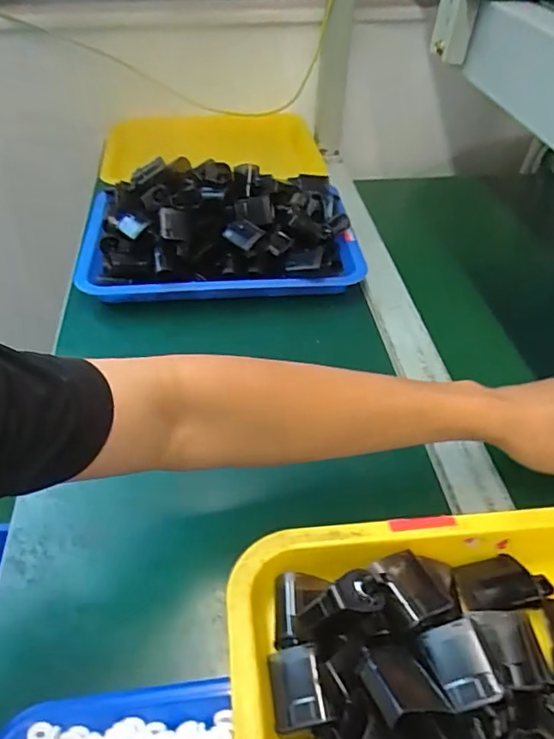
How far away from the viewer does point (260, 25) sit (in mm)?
959

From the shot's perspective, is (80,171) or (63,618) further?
(80,171)

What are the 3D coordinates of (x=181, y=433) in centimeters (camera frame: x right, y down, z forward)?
(-6.1, 4.1, 35.5)

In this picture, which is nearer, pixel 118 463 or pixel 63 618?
pixel 118 463

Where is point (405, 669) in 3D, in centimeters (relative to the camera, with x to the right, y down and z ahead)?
(7.1, 16.6, 30.5)

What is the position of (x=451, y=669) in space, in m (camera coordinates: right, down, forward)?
(0.091, 0.157, 0.289)

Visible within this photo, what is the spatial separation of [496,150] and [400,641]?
1.09m

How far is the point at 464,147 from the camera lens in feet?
3.73

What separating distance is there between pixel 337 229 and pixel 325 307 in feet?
0.35

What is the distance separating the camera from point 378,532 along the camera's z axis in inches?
14.23

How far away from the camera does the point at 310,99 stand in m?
1.02

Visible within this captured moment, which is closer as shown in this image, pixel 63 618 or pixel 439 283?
pixel 63 618

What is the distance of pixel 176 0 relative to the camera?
888 millimetres

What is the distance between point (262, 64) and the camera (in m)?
0.99

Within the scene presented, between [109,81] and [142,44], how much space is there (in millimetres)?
84

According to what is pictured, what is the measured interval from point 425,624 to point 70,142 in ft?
3.18

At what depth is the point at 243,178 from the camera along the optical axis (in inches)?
28.48

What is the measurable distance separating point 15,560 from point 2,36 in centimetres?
81.6

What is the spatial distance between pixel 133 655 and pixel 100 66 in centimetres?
88.9

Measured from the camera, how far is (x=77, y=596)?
0.39 metres

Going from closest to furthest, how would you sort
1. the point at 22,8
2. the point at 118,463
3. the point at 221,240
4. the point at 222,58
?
the point at 118,463
the point at 221,240
the point at 22,8
the point at 222,58

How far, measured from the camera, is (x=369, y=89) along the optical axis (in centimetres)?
109.4

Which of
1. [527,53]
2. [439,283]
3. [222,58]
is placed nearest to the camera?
[527,53]
